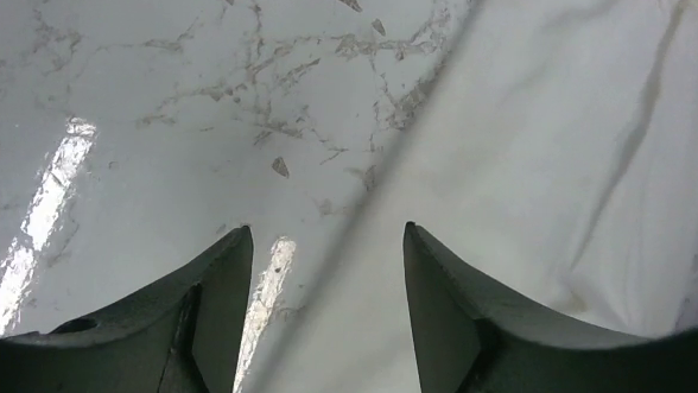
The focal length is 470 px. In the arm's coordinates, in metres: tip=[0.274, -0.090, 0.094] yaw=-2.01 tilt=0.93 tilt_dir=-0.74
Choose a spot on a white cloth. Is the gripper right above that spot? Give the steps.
White cloth: pixel (552, 158)
Where the gripper would land: (264, 217)
Error right in the picture ≈ 0.181 m
Error up in the picture ≈ 0.030 m
Picture right, in the arm's axes = (cos(yaw), sin(yaw)) = (cos(-2.01), sin(-2.01)) = (-0.425, -0.905)
Picture up, in the arm's axes = (-sin(yaw), cos(yaw)) = (0.905, -0.425)
Move = error right · picture right + error up · picture up = 0.181 · (-0.425, -0.905) + 0.030 · (0.905, -0.425) = (-0.050, -0.177) m
Target = tip + move = (0.274, -0.090) + (-0.050, -0.177) = (0.224, -0.267) m
Distance to move = √((-0.050)² + (-0.177)²) = 0.184 m
Lined up (within 0.02 m)? 0.184 ≥ 0.02, so no
